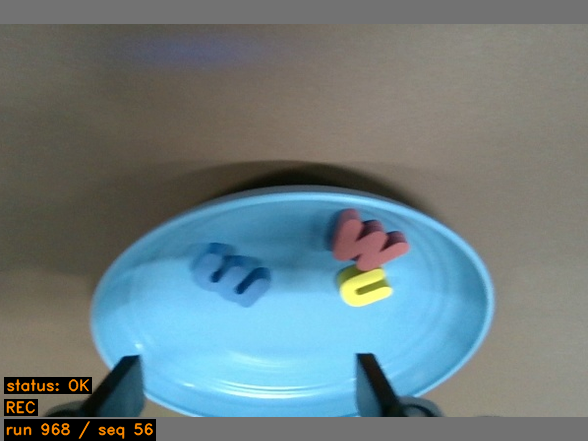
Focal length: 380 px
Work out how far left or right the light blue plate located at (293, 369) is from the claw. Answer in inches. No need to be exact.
1 to the right
